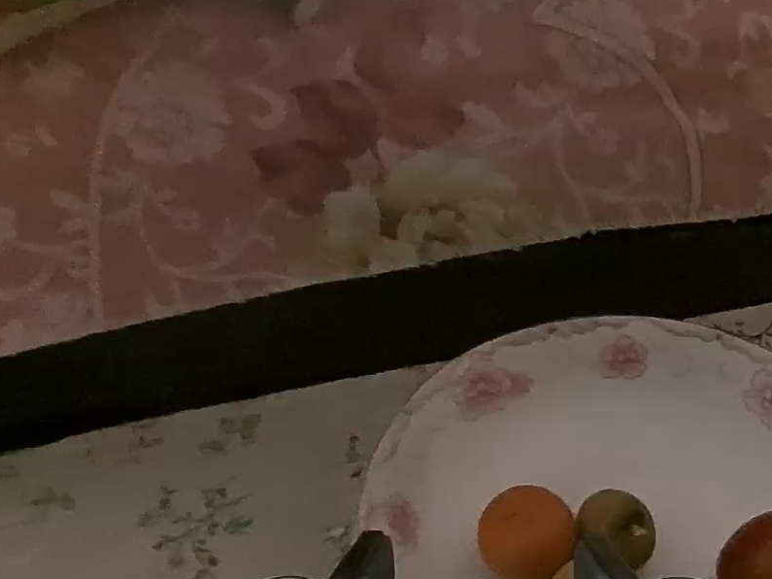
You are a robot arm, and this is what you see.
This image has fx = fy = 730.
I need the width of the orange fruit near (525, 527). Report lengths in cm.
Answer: Around 3 cm, I'd say.
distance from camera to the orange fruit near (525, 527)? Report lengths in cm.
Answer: Estimated at 22 cm.
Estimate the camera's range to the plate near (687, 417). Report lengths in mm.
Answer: 276 mm.
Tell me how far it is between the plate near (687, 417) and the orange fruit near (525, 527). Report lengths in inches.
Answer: That's roughly 4 in.
